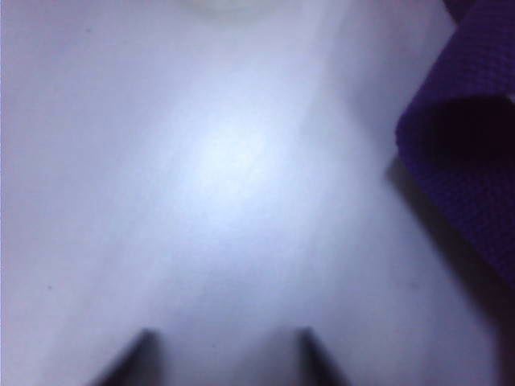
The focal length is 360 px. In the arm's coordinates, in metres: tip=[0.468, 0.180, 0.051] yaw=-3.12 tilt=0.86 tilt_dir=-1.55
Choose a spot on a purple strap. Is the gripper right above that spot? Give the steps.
Purple strap: at (471, 145)
Where the gripper would land: (232, 331)
Error right in the image: about 0.061 m
Error up in the image: about 0.047 m
Image right, in the arm's axes = (cos(yaw), sin(yaw)) = (cos(-3.12), sin(-3.12)) = (-1.000, -0.022)
Image up, in the arm's axes = (-sin(yaw), cos(yaw)) = (0.022, -1.000)
Move = error right * image right + error up * image up = 0.061 * (-1.000, -0.022) + 0.047 * (0.022, -1.000) = (-0.060, -0.048) m
Target = tip + move = (0.468, 0.180) + (-0.060, -0.048) = (0.408, 0.132) m
Distance to move = sqrt((-0.060)^2 + (-0.048)^2) = 0.077 m
Lined up (within 0.02 m)? 0.077 >= 0.02, so no
